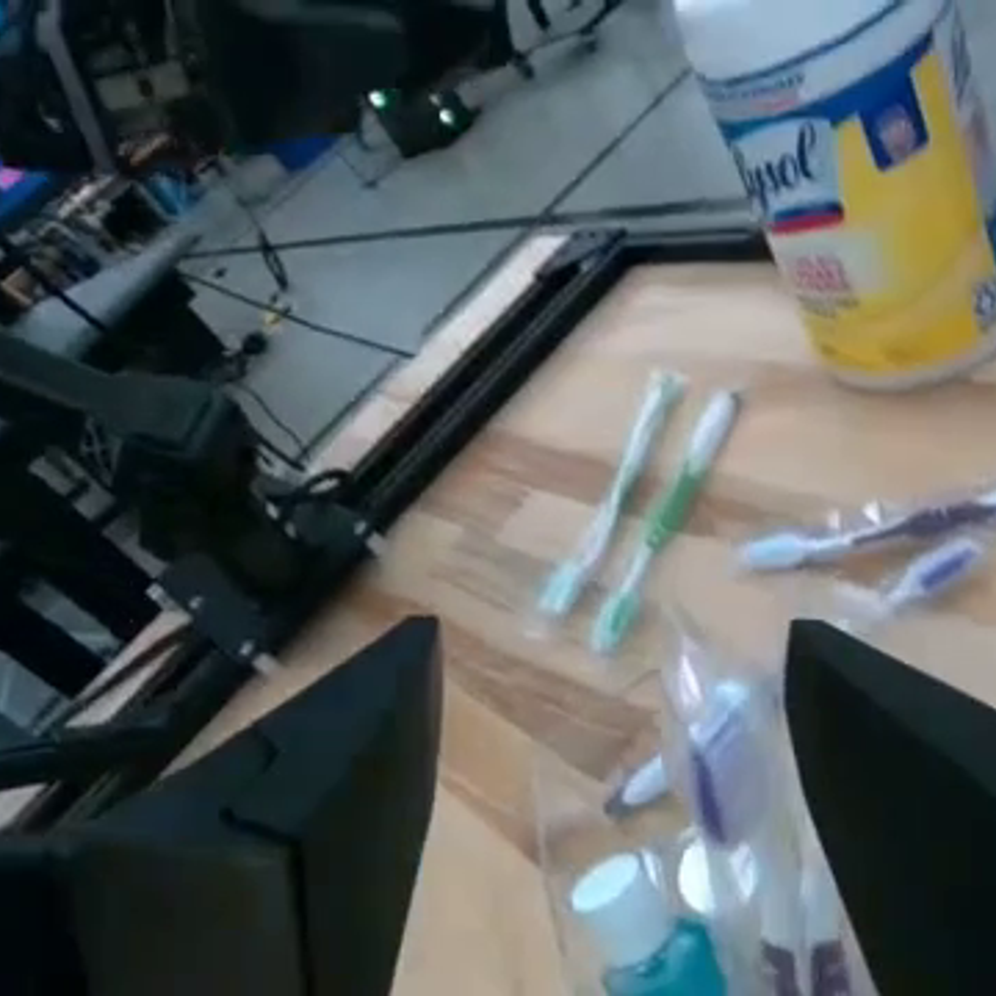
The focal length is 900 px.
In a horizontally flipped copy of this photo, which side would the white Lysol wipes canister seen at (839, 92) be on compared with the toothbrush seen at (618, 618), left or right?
left
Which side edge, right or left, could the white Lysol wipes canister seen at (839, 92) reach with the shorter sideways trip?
right
